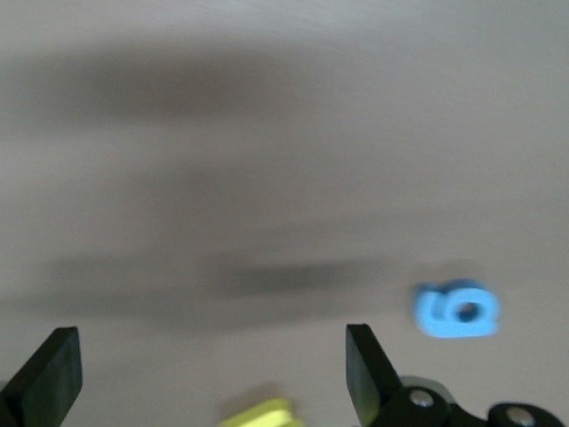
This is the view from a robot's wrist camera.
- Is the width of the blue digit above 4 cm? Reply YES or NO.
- NO
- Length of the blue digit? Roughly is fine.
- 4 cm
